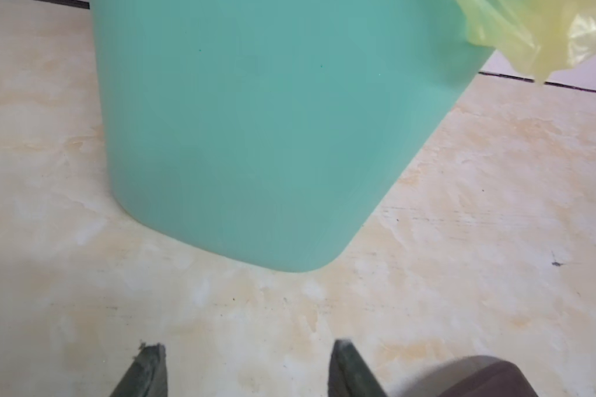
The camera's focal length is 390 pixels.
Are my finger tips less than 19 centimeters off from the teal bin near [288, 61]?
Yes.
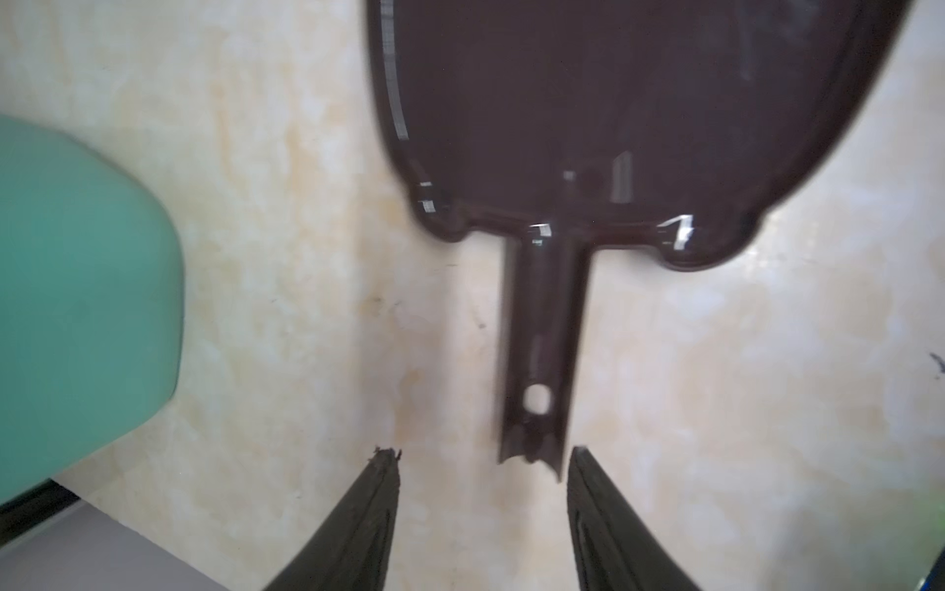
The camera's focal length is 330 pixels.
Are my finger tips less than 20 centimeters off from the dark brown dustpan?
Yes.
